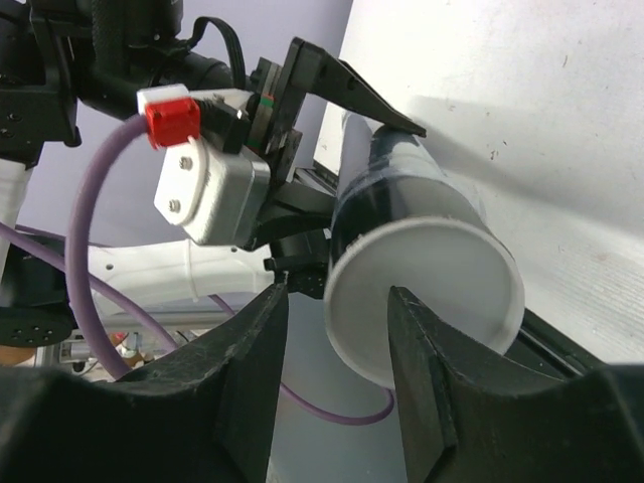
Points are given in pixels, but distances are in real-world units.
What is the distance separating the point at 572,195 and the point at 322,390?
458 mm

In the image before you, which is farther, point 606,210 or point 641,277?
point 606,210

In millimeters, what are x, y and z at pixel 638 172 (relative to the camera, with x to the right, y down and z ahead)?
(218, -47, 287)

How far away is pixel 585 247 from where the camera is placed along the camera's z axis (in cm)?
31.7

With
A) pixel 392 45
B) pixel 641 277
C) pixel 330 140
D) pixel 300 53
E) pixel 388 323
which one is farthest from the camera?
pixel 330 140

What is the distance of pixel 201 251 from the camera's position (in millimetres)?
456

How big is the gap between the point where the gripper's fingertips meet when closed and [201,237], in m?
0.071

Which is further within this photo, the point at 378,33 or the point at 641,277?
the point at 378,33

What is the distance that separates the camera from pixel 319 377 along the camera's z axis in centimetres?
66.4

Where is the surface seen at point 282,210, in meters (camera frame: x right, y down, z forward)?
(-0.025, -0.020, 0.281)

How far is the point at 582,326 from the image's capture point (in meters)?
0.315

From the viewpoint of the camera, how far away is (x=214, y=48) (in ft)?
2.165

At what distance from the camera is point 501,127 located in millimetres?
394

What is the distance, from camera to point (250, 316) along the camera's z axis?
0.371ft

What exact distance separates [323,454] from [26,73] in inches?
23.13

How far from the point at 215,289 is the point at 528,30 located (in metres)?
0.387

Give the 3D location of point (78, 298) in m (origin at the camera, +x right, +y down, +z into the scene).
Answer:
(-0.093, 0.022, 0.171)

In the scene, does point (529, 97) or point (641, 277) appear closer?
point (641, 277)

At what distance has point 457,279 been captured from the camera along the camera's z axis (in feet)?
0.469

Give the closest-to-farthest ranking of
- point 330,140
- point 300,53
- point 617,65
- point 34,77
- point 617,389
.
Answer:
point 617,389 → point 300,53 → point 34,77 → point 617,65 → point 330,140

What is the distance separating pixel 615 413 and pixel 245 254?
43.9 cm

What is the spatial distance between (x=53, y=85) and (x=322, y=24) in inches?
21.39

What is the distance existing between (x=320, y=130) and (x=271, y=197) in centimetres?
47.1

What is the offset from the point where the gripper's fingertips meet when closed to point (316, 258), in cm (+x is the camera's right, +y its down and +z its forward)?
(-1.0, 0.0, 31.4)

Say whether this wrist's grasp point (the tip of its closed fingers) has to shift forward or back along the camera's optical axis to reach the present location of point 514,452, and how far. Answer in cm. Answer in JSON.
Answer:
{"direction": "back", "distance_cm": 10.1}

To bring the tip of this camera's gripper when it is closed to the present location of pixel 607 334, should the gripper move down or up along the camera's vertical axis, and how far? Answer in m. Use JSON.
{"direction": "down", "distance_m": 0.048}

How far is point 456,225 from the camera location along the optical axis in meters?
0.133
